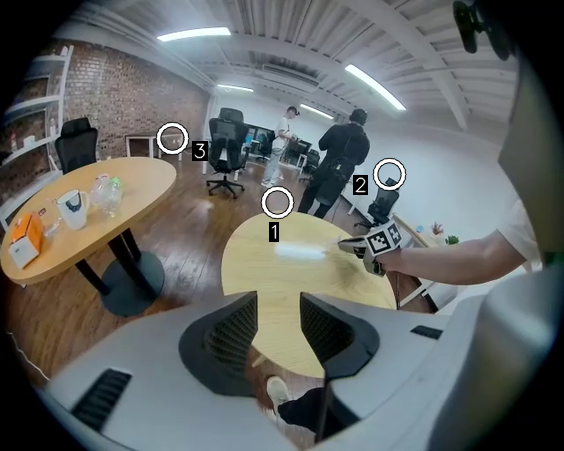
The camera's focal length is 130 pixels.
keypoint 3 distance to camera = 2.9 meters
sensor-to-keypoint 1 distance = 2.4 meters
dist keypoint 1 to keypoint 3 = 4.0 meters
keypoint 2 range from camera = 2.4 meters
